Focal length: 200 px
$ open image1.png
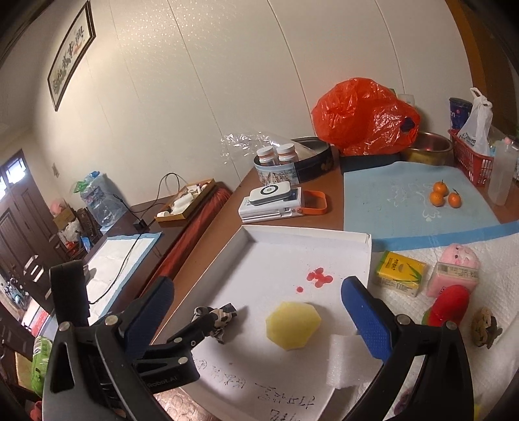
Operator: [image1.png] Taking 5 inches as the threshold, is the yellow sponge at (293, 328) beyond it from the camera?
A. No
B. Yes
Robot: B
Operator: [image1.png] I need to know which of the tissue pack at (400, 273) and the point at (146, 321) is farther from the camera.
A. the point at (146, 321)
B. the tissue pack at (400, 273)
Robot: B
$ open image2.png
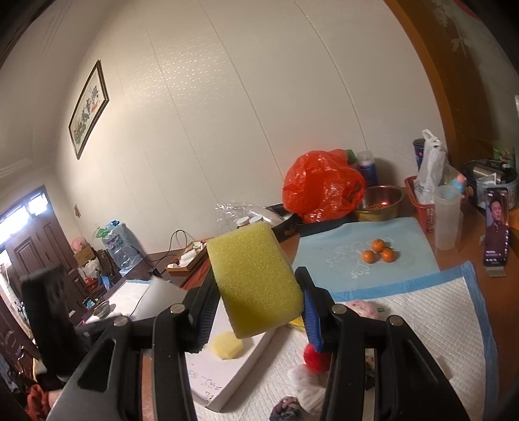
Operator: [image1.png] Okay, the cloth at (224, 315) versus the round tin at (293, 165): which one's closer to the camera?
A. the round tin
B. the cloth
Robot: B
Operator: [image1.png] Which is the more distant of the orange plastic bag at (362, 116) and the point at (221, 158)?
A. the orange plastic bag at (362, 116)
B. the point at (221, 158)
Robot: B
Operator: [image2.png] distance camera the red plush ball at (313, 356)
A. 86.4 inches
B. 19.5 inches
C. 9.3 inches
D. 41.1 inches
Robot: C
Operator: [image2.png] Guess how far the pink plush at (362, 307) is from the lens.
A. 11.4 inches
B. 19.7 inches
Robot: A
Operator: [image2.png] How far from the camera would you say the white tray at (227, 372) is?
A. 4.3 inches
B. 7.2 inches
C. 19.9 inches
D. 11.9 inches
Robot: D
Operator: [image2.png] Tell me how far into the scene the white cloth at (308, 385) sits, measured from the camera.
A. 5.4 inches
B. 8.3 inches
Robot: B
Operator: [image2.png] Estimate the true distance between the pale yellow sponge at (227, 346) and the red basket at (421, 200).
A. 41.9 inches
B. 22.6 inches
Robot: B
